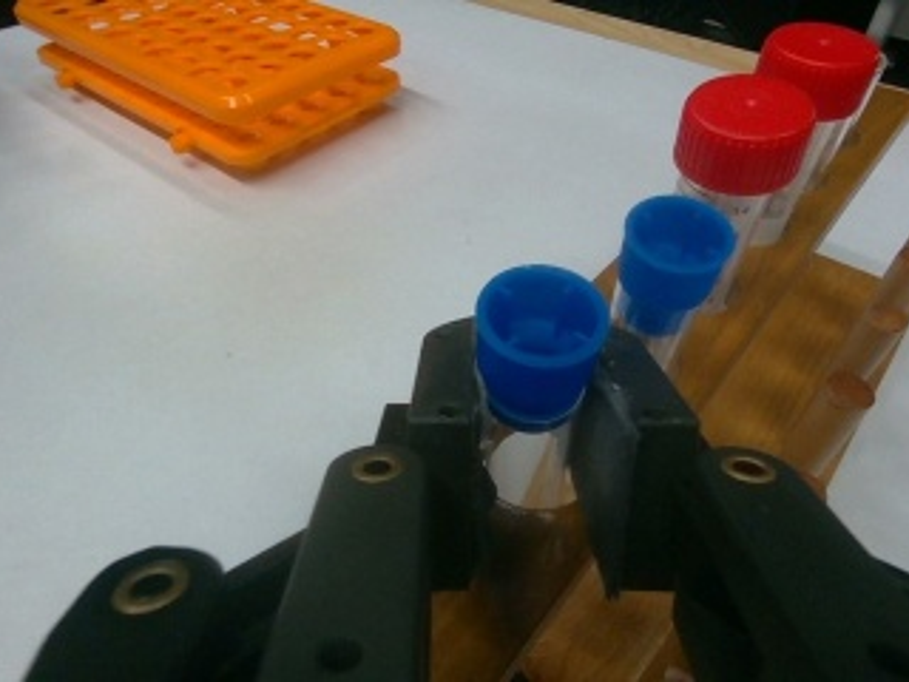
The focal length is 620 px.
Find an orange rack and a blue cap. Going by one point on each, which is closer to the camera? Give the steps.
Orange rack: pixel (242, 75), depth ~ 31.7 cm
Blue cap: pixel (543, 308), depth ~ 8.7 cm
Comparison: 8.7 < 31.7
Answer: blue cap
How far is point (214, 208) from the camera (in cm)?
31.6
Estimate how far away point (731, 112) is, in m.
0.100
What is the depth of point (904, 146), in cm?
34.5
